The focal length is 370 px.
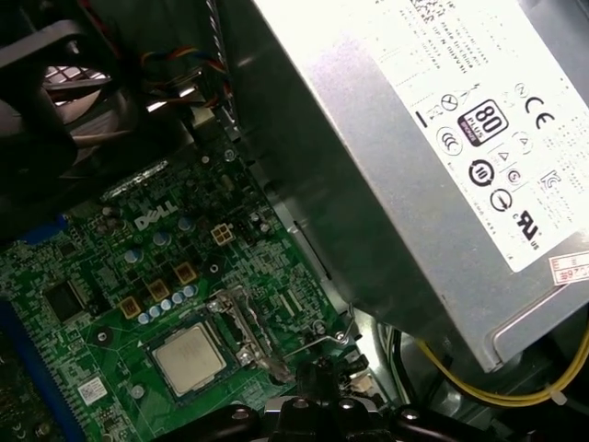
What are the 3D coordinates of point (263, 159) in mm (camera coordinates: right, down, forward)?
(-18, -39, 216)

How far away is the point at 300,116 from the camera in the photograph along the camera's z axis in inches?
4.19

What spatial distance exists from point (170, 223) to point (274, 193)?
0.220 feet

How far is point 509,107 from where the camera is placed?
92mm

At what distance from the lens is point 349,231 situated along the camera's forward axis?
5.09 inches

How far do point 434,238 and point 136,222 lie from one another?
0.185 metres

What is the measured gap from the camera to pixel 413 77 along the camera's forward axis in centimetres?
9.1

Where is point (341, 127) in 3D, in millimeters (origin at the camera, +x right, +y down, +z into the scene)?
(11, -24, 89)

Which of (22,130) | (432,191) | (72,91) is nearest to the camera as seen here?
(432,191)

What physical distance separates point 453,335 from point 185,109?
170 millimetres

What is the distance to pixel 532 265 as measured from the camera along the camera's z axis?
89 millimetres

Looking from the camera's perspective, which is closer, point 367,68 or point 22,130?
point 367,68

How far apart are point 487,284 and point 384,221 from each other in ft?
0.094

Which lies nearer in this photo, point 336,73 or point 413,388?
point 336,73

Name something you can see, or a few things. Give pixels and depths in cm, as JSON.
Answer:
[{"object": "power supply", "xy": [413, 138], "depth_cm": 8.9}, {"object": "cpu", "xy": [188, 356], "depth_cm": 20.9}]

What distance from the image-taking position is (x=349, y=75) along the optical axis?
0.090 metres

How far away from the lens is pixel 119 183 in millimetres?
221

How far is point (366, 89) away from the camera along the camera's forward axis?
0.294 feet
